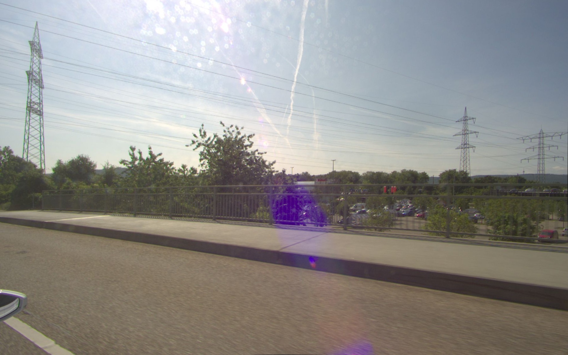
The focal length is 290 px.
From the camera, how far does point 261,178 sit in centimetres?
2173

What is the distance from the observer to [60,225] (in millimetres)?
10517

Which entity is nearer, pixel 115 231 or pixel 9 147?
pixel 115 231

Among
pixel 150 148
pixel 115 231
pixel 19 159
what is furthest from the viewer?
pixel 19 159

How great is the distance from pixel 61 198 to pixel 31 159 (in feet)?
139

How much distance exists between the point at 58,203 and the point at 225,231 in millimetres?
15281

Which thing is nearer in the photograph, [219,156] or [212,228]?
[212,228]

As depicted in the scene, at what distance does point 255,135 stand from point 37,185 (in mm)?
16395

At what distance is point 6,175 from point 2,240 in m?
48.3

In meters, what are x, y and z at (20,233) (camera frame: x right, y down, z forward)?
(-8.89, 1.65, 9.77)

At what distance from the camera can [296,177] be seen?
2191cm

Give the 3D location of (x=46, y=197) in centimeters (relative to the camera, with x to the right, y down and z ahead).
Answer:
(-1511, 91, 1844)

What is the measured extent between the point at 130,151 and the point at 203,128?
6379mm

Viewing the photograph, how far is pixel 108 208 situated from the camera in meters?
14.6

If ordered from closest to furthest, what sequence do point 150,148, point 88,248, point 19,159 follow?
1. point 88,248
2. point 150,148
3. point 19,159

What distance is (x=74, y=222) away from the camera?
1065 cm

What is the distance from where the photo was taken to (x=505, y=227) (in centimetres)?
2588

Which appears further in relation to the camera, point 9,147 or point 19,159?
point 19,159

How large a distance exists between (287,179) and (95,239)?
1406 cm

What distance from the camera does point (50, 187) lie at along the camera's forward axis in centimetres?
2140

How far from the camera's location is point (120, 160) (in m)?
21.6

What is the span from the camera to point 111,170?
23.0 metres

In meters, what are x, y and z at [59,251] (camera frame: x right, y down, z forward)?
(-5.31, 1.56, 6.87)
